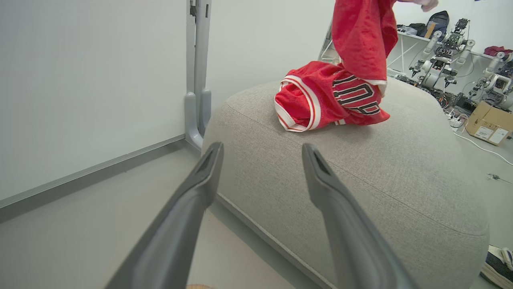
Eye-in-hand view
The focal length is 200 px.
Question: 16 centimeters wide hole, the numbered jersey pass or not
Answer yes or no.
Answer: yes

Question: How much does the numbered jersey measure along its longest side, in centimetres?
Answer: 17.3 centimeters

Question: What distance separates the numbered jersey from the camera, in centimetres?
Answer: 34.3 centimeters

Question: Report the point-to-point distance between the grey seat at pixel <396, 159> and the numbered jersey at pixel <323, 97>. (Unit: centimetres)
Answer: 16.4 centimeters

